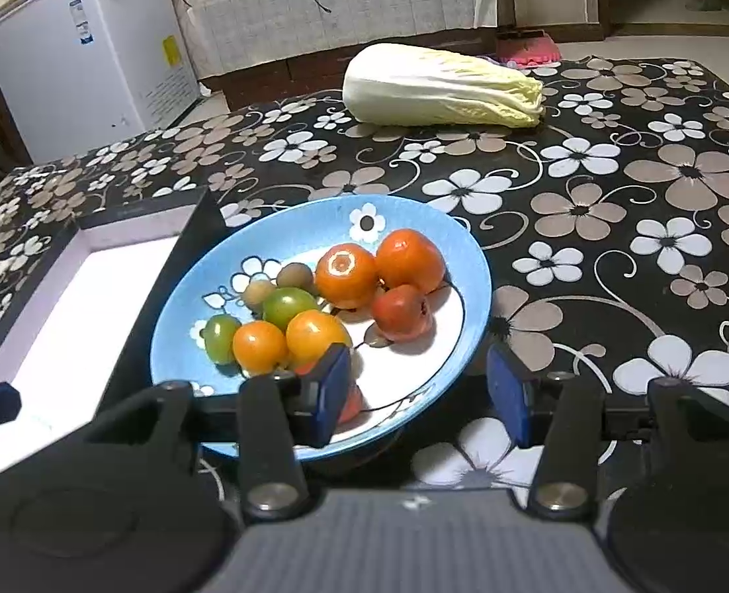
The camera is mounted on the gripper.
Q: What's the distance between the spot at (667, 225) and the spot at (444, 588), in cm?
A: That's roughly 33.8 centimeters.
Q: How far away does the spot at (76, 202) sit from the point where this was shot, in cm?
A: 57.5 centimeters.
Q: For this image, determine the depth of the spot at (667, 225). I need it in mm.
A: 301 millimeters, roughly.
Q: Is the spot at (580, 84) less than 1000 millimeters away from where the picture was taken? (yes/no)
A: yes
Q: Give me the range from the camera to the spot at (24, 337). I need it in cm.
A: I'd say 35.7 centimeters.
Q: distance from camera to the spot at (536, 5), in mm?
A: I'd estimate 1804 millimeters.
